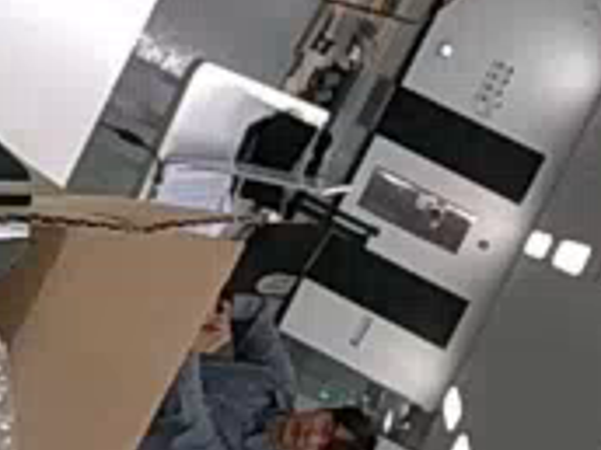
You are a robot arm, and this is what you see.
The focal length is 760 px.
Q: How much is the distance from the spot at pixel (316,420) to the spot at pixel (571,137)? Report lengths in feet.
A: 28.8 ft
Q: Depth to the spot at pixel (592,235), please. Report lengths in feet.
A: 23.6 ft
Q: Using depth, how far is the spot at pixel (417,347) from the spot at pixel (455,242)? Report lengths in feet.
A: 5.2 ft
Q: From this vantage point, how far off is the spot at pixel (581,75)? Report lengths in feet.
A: 31.9 ft
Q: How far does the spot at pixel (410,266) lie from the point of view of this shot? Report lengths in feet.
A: 34.8 ft
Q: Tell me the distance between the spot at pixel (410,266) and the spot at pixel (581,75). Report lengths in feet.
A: 11.3 ft
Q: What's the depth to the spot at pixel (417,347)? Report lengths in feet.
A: 34.8 ft
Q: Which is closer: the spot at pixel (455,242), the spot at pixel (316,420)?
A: the spot at pixel (316,420)
